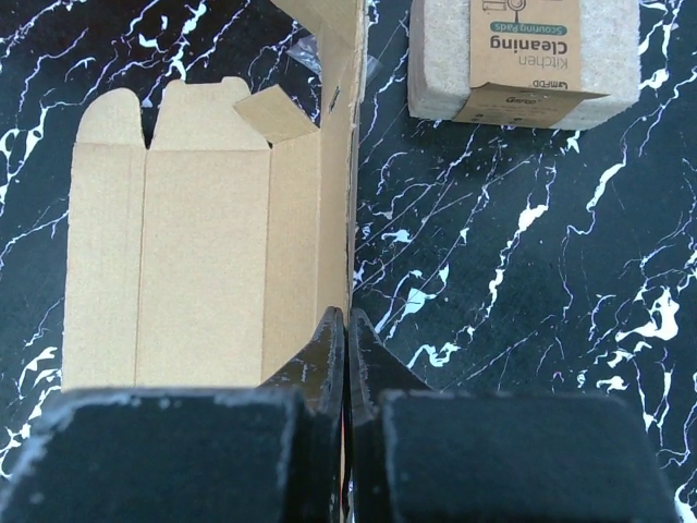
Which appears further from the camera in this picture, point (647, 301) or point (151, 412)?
point (647, 301)

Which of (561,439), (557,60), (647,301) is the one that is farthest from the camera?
(647,301)

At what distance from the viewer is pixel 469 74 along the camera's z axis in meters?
0.282

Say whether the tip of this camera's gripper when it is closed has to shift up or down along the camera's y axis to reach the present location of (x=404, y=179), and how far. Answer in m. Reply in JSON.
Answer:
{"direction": "up", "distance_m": 0.085}

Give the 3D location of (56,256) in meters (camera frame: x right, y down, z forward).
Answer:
(-0.213, -0.007, 0.302)

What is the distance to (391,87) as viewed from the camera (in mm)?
331

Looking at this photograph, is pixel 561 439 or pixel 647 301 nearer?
pixel 561 439

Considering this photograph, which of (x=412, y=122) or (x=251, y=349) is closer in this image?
(x=251, y=349)

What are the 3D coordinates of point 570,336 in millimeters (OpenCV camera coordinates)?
(160, 52, 313)

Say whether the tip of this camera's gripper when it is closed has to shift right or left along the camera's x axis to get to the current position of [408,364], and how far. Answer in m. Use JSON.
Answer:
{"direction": "right", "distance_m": 0.042}

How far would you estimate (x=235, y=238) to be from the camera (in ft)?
0.995

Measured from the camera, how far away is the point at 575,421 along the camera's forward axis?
3.3 cm

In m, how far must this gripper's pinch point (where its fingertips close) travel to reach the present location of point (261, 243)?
0.170

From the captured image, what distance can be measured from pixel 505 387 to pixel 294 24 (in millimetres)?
320

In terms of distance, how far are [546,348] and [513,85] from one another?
0.604 feet

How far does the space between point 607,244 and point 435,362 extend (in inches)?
6.34

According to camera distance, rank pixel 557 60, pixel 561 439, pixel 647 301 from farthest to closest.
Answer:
pixel 647 301, pixel 557 60, pixel 561 439

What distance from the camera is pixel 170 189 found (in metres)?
0.306

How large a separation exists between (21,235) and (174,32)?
0.624 feet

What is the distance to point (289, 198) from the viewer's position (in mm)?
305

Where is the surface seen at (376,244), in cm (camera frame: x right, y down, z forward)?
(1.7, -1.6, 31.5)

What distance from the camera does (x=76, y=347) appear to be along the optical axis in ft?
0.961

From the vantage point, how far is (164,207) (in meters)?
0.305

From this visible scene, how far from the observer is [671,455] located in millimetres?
305

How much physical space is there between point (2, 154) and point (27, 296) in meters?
0.108

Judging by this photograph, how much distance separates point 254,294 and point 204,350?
0.051m

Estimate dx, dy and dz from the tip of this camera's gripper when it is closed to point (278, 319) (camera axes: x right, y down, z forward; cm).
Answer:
(-5.0, 1.8, 14.9)
